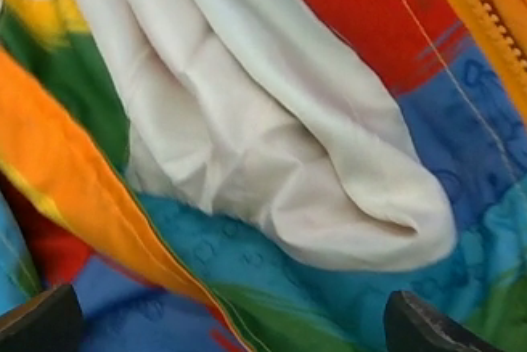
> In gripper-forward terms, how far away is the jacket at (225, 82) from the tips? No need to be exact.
around 3 in
